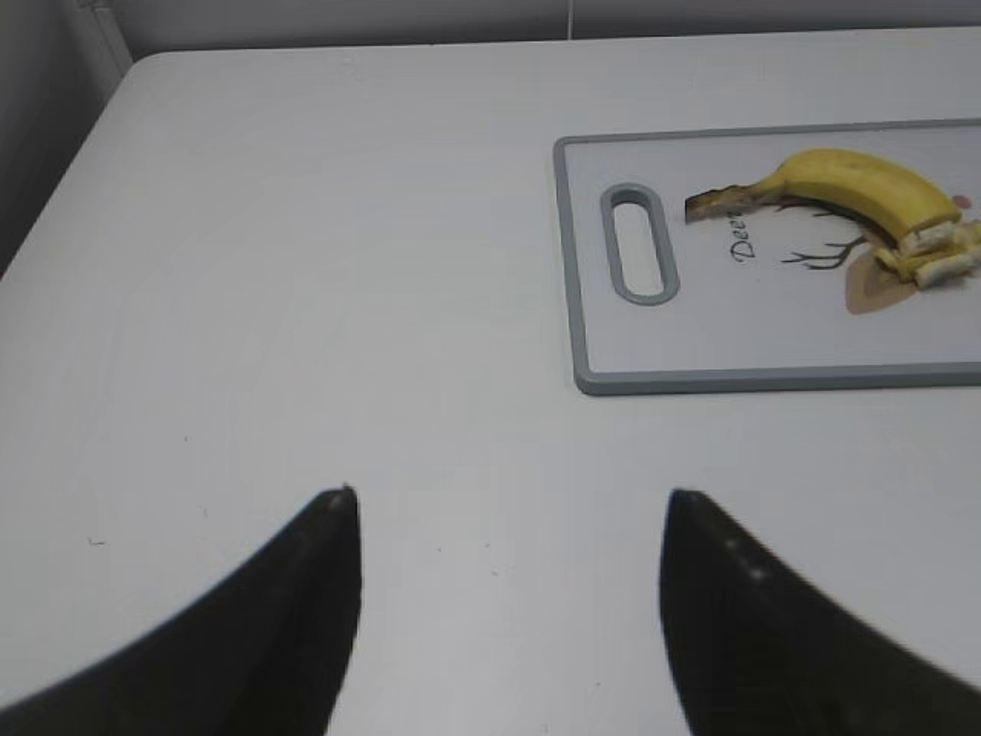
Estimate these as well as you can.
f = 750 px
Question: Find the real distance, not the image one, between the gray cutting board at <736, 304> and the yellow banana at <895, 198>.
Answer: 0.119 m

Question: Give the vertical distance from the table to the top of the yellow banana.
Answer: 0.034 m

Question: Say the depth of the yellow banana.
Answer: 0.454 m

